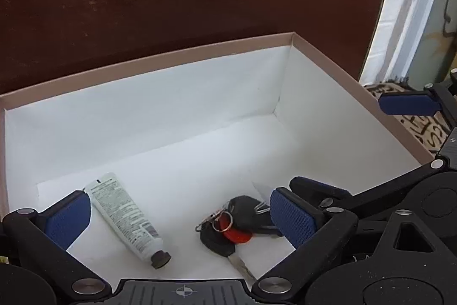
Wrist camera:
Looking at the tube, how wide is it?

3.2cm

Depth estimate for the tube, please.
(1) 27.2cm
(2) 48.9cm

(1) 27.2cm

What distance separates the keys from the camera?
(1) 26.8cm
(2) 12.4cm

(1) 26.8cm

